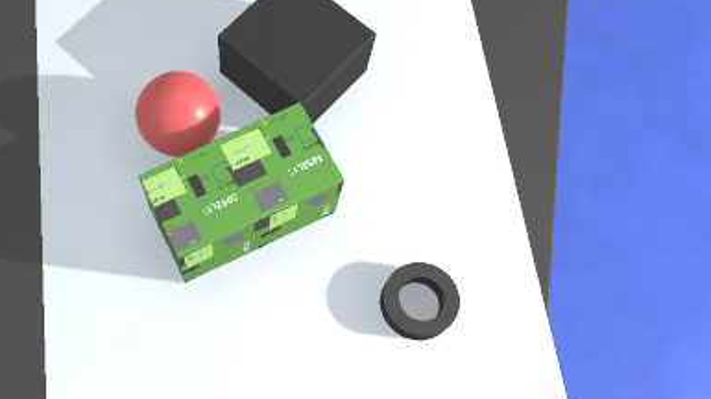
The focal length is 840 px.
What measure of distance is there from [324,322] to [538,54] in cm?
28.5

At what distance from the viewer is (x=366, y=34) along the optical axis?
64.8cm

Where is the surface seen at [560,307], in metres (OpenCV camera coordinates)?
(0.287, 0.156, 1.310)

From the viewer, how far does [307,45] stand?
2.100 feet

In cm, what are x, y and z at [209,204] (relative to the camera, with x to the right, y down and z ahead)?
(-10.1, 0.3, 57.6)

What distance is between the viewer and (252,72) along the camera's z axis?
0.644m

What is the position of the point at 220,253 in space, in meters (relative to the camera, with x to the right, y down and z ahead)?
(-0.098, 0.040, 0.606)

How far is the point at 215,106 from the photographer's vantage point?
0.628 metres

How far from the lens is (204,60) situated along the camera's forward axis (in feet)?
2.279

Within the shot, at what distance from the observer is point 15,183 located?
2.100 ft

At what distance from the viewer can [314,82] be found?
0.630 m

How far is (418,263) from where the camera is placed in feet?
2.093

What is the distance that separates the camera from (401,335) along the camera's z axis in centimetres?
63.6
